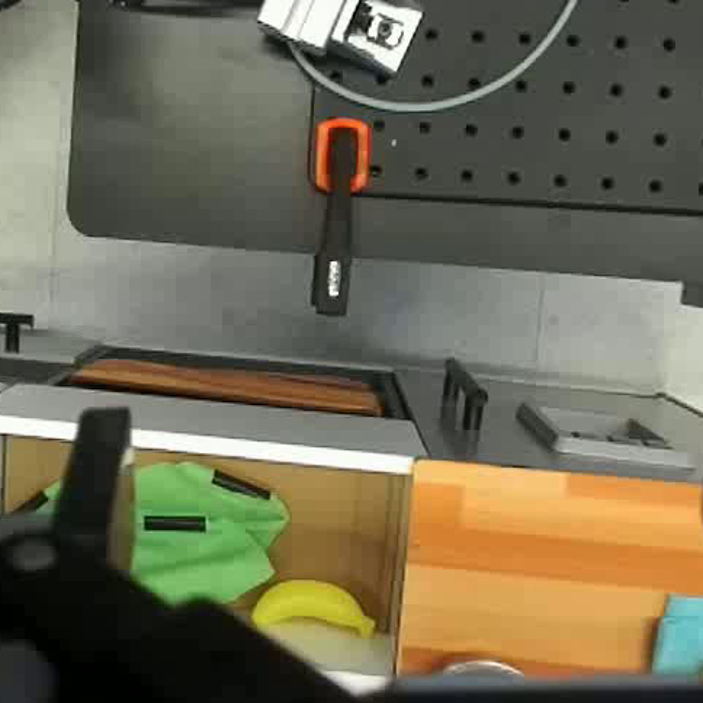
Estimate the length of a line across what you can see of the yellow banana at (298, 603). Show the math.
Physical size: about 8.3 cm
Endpoints: (259, 600), (361, 610)
Size in the image = sqrt((361 - 259)^2 + (610 - 600)^2) = 102 px
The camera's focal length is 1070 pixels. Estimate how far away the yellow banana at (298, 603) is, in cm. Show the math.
Distance from the camera = focal length * physical size / size in the image = 1070 * 8.3 / 102 = 87.1 cm
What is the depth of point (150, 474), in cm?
86.2
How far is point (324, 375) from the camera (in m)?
1.189
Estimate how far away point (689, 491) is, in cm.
73.0
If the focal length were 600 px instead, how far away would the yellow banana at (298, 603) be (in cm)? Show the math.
Distance from the camera = focal length * physical size / size in the image = 600 * 8.3 / 102 = 48.8 cm
